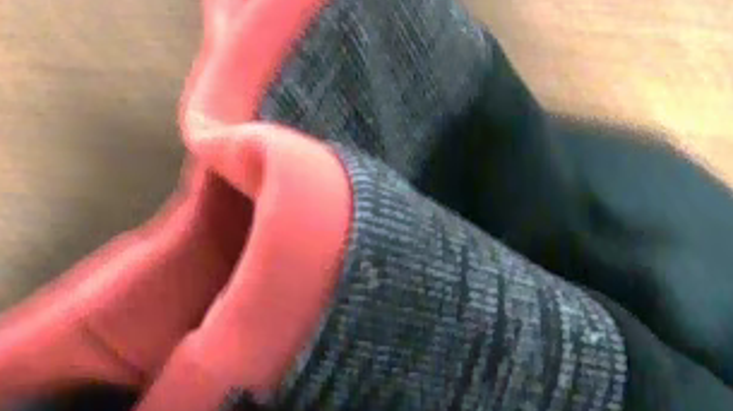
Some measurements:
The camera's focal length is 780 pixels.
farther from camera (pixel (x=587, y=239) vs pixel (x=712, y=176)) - Pixel (x=712, y=176)
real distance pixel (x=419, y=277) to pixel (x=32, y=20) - 10.5 centimeters
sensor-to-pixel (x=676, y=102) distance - 16.8 centimeters
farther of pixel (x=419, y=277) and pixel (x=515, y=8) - Pixel (x=515, y=8)
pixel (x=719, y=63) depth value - 17.1 centimeters
